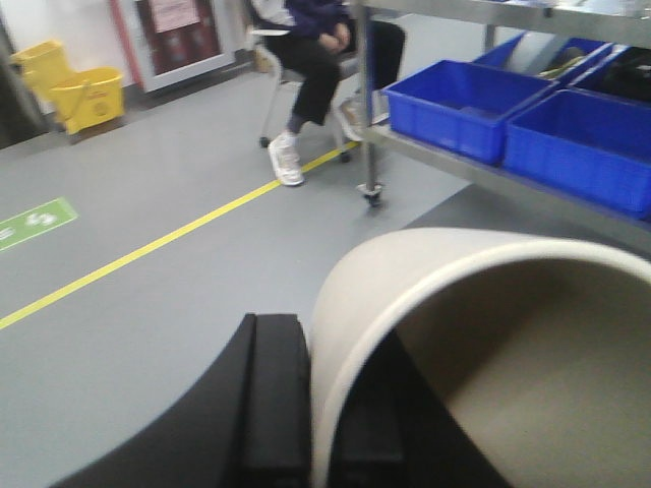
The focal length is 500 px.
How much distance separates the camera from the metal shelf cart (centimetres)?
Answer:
111.9 cm
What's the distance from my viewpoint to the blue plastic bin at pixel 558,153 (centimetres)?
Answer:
134.9 cm
